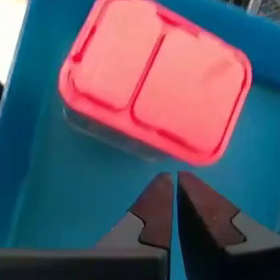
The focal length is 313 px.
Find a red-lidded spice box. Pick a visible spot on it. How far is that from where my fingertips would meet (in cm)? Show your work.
Where the fingertips would meet: pixel (173, 182), depth ≈ 10.9 cm
Red-lidded spice box: pixel (156, 88), depth ≈ 10.7 cm
Ahead = object depth − fingertip depth = 10.7 − 10.9 = -0.2 cm
Right of the fingertips ≈ -0.6 cm
Down from the fingertips ≈ -3.3 cm
Total distance = √(ahead² + right² + down²) = √((-0.2)² + (-0.6)² + (-3.3)²) = 3.4 cm
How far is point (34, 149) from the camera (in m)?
0.17
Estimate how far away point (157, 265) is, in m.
0.04
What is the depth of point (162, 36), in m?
0.11
